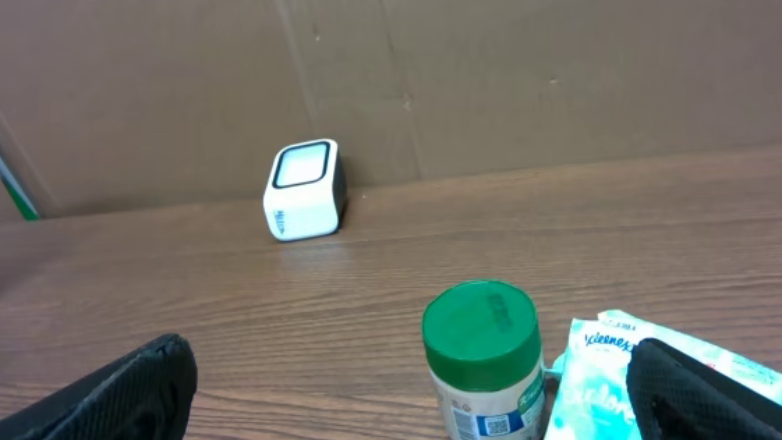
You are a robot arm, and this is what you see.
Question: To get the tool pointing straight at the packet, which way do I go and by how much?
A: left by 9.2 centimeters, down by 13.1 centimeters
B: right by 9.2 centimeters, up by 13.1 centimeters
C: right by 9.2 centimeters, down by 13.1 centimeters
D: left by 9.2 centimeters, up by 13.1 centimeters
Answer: C

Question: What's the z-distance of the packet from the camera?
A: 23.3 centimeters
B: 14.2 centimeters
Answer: A

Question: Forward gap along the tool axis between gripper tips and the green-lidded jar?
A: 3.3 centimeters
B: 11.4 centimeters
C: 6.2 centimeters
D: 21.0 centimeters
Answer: B

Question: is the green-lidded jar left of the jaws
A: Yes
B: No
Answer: B

